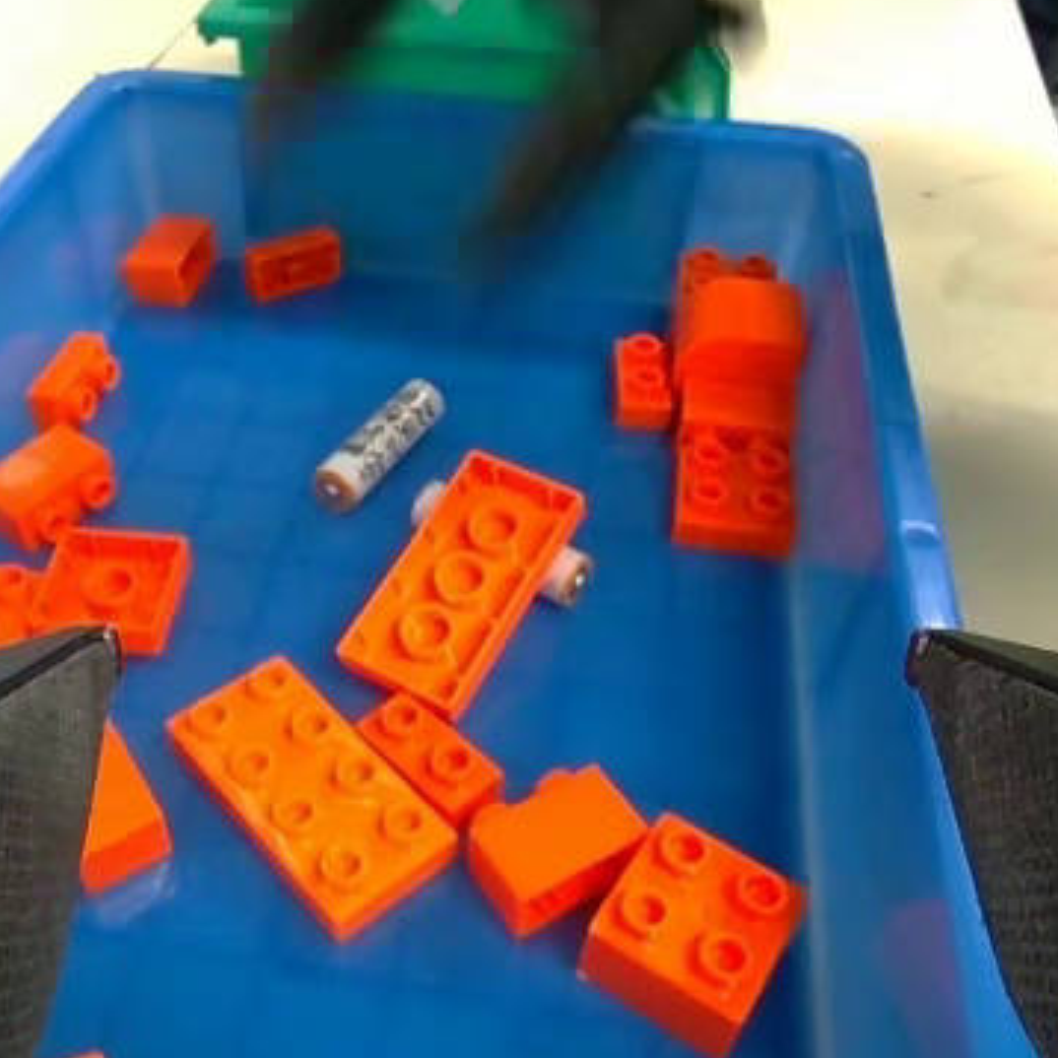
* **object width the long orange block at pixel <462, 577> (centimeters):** 3.2
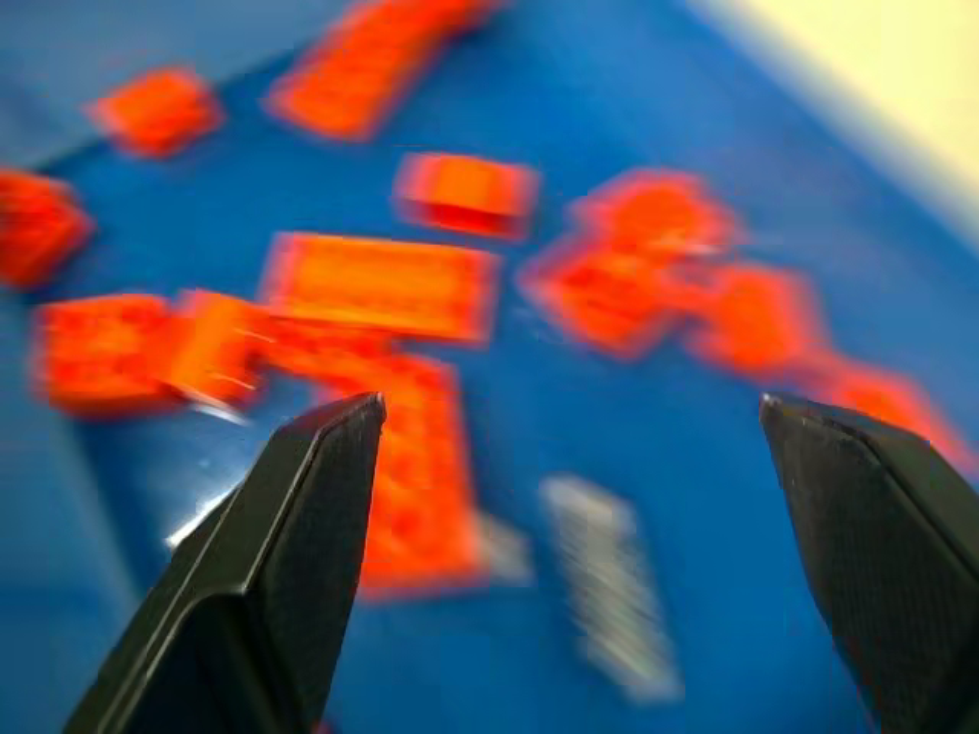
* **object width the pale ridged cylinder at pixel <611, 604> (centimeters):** 2.1
